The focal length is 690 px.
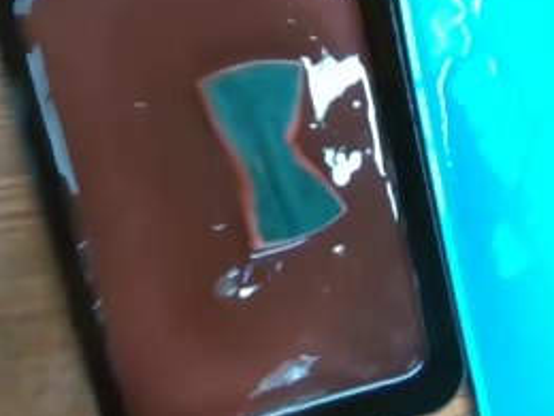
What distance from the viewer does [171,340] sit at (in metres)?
0.377

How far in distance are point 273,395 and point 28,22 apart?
23.2 cm

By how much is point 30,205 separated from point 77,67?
0.246 ft

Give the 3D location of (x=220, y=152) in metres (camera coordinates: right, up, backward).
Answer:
(-0.029, 0.029, -0.372)

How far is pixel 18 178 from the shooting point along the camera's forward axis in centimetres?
36.8

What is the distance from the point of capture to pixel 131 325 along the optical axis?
37.5 centimetres

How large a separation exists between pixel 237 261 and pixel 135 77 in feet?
0.356

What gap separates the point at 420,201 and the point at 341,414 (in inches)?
5.08

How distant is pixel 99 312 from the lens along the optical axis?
373 mm

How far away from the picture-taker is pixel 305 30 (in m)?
0.371

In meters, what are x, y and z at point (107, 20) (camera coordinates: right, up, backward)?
(-0.085, 0.094, -0.363)

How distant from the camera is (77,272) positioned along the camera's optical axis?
371mm

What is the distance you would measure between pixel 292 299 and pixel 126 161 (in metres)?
0.114

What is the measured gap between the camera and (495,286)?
0.396 meters

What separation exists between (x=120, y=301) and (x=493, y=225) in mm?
212

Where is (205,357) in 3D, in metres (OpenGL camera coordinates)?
(-0.038, -0.081, -0.379)

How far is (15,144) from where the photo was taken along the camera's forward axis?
0.367 m

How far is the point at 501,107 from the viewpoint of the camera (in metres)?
0.388
